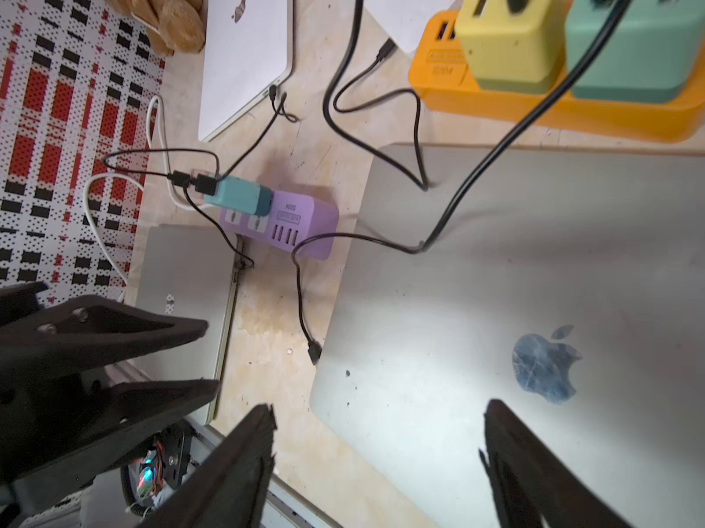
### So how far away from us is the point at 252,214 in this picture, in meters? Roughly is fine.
0.28 meters

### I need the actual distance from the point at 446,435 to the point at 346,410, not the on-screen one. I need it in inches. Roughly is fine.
3 inches

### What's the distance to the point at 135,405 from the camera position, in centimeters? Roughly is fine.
17 centimeters

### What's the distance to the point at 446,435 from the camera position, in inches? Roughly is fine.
7 inches

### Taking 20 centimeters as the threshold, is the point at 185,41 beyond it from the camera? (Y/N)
Y

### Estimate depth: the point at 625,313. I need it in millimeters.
127 millimeters

